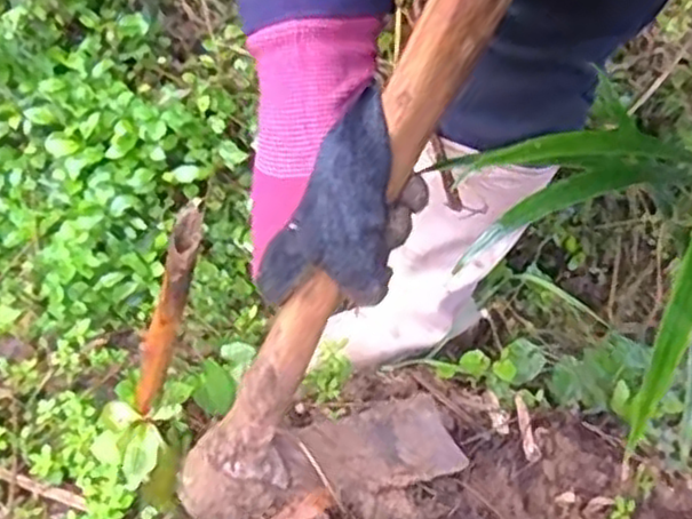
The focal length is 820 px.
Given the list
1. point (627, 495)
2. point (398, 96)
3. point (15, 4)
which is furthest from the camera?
point (15, 4)

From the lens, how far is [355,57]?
37.2 centimetres

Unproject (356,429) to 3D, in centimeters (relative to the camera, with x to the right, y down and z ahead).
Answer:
(0.8, 12.3, 58.5)

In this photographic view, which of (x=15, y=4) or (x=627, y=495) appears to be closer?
(x=627, y=495)

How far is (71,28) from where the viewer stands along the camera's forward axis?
3.247ft

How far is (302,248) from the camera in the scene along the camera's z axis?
1.280 feet

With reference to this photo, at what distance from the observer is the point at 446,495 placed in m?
0.599

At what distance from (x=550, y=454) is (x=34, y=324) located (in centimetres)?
47.1

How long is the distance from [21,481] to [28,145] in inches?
19.01

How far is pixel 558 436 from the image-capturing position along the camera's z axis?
61.2 centimetres

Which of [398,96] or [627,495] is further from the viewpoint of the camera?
[627,495]

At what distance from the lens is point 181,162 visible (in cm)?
87.6

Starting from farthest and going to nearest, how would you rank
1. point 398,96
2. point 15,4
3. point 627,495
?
point 15,4 → point 627,495 → point 398,96

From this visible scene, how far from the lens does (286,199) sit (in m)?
0.379

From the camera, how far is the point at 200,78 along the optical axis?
3.232 ft

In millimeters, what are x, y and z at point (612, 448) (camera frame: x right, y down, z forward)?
(197, 140, 596)

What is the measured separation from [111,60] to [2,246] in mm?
267

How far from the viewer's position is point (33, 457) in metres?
0.562

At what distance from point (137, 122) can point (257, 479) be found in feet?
1.668

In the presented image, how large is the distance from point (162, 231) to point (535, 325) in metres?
0.409

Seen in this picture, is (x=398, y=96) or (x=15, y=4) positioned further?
(x=15, y=4)

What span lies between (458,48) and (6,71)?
2.449 feet

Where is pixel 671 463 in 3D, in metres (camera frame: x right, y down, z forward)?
(0.244, 0.153, 0.603)
